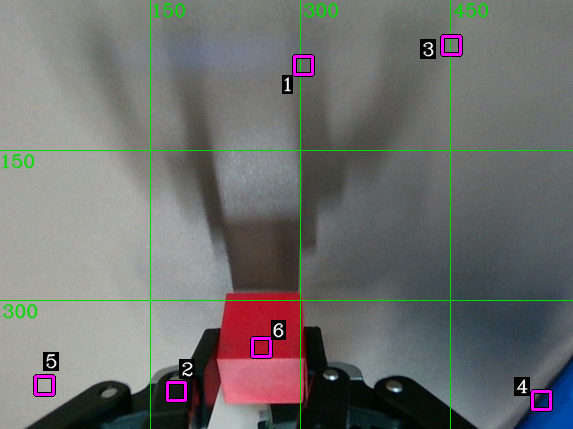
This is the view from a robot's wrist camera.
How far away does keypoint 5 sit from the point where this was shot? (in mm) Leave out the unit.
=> 228
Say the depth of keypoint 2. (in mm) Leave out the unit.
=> 108
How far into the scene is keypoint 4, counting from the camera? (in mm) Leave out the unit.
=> 291
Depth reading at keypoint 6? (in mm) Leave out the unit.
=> 144
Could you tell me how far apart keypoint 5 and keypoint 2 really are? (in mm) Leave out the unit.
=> 180
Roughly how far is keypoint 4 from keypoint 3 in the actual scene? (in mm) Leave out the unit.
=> 306
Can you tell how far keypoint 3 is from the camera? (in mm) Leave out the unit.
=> 131
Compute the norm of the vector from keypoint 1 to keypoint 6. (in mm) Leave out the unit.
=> 110
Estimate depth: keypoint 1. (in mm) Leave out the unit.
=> 131
